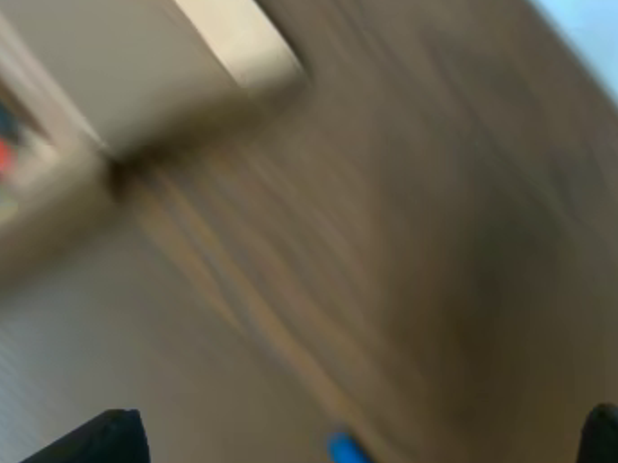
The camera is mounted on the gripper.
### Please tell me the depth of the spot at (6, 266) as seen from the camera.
32.0 centimeters.

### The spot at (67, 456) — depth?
7.8 centimeters.

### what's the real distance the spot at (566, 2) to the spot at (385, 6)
15.3 centimeters.

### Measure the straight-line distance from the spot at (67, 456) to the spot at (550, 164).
42.9 centimeters.

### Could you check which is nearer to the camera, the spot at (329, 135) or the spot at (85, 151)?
The spot at (85, 151).

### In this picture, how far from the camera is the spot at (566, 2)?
44.7 centimeters.

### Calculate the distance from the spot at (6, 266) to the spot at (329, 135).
20.4 centimeters.

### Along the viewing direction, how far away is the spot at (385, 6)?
41.9 centimeters.

